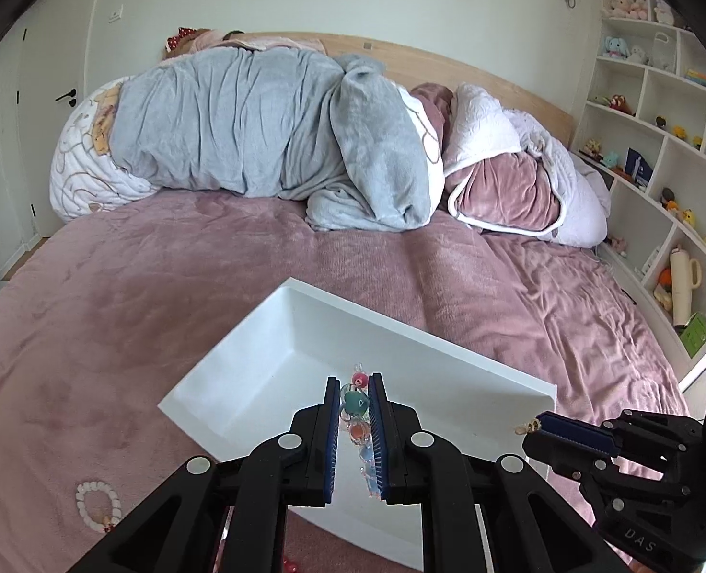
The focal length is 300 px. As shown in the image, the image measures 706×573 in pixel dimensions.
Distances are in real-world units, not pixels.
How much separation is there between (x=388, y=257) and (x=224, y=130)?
0.492 m

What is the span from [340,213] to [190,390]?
475mm

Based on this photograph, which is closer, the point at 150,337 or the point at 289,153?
the point at 150,337

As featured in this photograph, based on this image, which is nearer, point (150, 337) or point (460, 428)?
point (460, 428)

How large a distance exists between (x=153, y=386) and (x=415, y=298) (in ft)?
1.287

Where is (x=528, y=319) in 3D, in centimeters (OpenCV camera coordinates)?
(31.9, 5.4, 46.6)

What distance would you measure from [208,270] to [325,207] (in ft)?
0.899

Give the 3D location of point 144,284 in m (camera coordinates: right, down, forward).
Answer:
(-0.354, -0.011, 0.413)

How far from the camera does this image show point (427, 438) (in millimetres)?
76

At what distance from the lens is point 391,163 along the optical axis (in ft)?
1.747

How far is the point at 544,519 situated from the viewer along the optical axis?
4.3cm

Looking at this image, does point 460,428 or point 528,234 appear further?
point 528,234

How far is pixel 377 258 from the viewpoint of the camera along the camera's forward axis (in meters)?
0.520

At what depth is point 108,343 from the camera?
1.013 ft

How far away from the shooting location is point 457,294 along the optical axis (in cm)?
44.3

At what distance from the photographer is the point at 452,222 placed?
2.177 ft

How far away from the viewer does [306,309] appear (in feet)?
0.994

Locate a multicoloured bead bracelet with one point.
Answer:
(357,413)
